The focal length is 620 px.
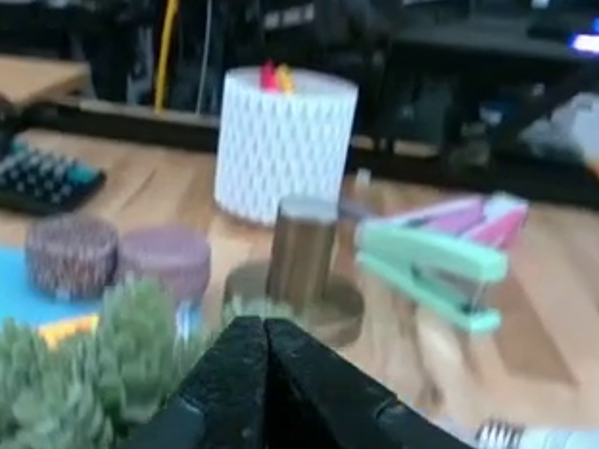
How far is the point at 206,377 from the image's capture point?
0.079 m

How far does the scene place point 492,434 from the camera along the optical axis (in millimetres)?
335

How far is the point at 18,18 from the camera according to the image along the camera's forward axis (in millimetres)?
2016

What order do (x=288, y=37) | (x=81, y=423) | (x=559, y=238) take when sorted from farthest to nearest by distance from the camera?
(x=559, y=238) → (x=288, y=37) → (x=81, y=423)

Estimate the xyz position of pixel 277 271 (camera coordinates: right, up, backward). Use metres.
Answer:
(-0.016, -0.031, -0.406)

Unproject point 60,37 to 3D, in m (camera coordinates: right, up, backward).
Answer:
(-0.919, 0.725, -2.289)

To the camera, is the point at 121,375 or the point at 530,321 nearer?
the point at 121,375

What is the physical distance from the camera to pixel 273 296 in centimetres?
41.5

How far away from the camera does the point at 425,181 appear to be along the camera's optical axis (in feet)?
2.422

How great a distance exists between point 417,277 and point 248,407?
1.408 ft

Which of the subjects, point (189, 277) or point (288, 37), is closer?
point (189, 277)

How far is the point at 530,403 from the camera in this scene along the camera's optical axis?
1.283 ft

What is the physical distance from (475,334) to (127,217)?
0.298 meters

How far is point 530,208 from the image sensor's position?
72.5 cm

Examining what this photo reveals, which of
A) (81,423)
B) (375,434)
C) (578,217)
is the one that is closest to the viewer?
(375,434)

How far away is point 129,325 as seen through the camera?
0.138m

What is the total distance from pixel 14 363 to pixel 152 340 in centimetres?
4.1

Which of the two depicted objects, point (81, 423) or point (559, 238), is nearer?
point (81, 423)

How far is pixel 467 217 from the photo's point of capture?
1.900ft

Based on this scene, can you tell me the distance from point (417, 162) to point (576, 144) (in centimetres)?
29.2

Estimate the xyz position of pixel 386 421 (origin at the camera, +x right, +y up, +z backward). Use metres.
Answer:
(0.009, -0.021, -0.070)

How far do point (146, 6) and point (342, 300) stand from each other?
6.870 feet

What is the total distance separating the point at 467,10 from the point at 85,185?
36.4 centimetres
